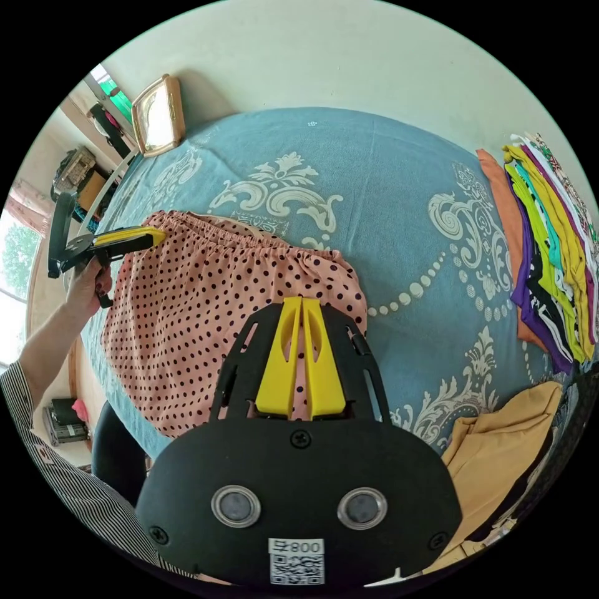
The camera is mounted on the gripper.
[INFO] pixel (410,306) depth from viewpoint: 0.217 metres
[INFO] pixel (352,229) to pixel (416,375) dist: 0.234 metres
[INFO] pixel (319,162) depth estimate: 0.289 metres
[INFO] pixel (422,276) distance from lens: 0.221 metres
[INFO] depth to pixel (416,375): 0.196 metres
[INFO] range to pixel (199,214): 0.297 metres
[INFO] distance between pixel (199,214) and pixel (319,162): 0.267 metres
